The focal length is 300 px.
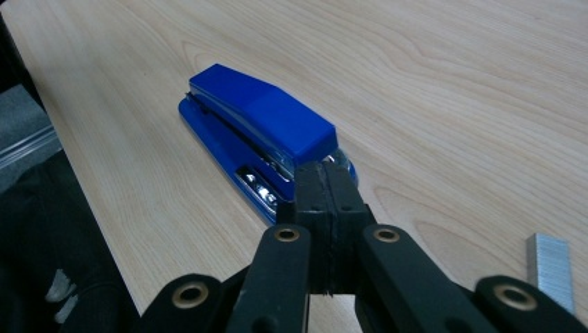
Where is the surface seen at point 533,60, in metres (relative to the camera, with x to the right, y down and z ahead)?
(0.171, -0.076, 0.213)

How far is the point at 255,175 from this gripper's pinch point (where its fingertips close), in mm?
60

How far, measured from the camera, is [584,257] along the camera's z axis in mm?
136

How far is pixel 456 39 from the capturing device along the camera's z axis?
237 millimetres

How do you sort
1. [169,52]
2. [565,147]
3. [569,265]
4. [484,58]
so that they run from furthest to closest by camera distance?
[169,52] > [484,58] > [565,147] > [569,265]

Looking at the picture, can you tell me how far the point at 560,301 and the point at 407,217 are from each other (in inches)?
2.62

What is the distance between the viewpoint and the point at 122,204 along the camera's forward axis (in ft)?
0.599

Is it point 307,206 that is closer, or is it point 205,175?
point 307,206

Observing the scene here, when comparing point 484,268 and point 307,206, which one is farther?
point 484,268

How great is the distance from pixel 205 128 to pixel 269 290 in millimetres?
164

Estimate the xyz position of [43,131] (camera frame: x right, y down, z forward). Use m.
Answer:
(-0.973, -0.137, 1.165)

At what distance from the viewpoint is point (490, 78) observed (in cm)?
20.8

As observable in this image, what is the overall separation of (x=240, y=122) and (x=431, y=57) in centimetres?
16.5

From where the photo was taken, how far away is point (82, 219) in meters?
0.259

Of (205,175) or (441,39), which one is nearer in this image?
(205,175)

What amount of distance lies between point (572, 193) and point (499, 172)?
0.108 ft

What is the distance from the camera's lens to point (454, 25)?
24.8 cm

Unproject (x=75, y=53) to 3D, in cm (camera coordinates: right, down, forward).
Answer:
(-21.1, -11.0, 29.0)

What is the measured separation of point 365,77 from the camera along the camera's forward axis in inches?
8.81

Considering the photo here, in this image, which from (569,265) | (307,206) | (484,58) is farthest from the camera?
(484,58)

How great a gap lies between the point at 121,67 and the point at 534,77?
326 millimetres

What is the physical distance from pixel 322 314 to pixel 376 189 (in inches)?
2.82

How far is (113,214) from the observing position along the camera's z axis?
0.180 metres

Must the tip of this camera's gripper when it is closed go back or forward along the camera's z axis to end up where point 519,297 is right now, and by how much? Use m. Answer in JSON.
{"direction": "back", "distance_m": 0.062}

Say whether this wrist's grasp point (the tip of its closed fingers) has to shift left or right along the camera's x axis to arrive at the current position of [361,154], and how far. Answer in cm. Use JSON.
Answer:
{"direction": "right", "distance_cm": 3.2}

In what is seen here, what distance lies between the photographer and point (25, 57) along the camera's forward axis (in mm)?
296

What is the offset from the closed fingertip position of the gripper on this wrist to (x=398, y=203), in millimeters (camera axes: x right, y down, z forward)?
(48, 13, 49)
